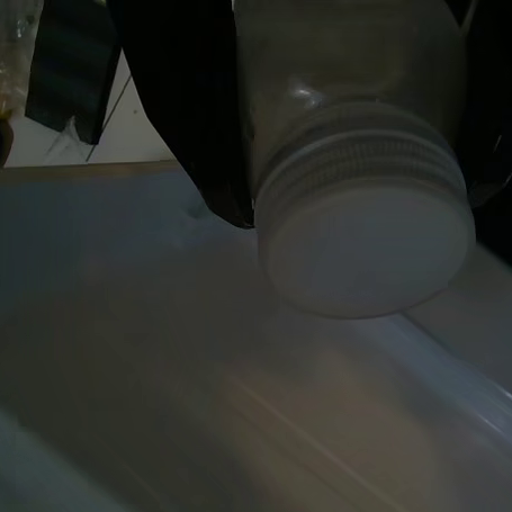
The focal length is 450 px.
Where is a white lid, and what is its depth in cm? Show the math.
Pixel: (365, 224)
Edge pixels: (259, 248), (465, 201)
Size in the image = √((465 - 259)² + (248 - 201)²) = 211 px
Actual size ≈ 3.1 cm
Distance from the camera = focal length × actual size / size in the image = 450 × 3.1 / 211 = 6.6 cm
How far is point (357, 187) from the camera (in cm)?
5.8
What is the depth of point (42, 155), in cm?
73.7
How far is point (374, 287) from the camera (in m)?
0.071
